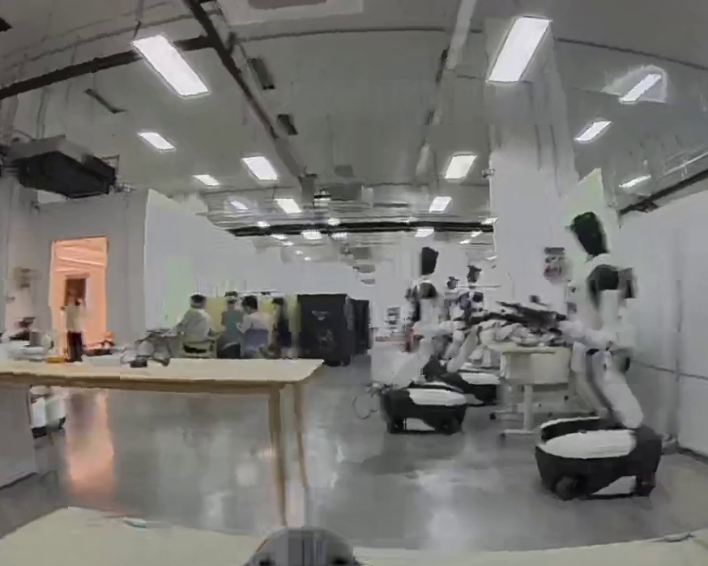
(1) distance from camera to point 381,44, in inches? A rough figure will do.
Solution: 255
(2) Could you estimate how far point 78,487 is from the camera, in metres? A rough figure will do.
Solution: 2.18
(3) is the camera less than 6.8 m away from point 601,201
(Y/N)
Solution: Y
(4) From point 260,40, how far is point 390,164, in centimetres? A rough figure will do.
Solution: 369
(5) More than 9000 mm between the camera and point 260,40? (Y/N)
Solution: N
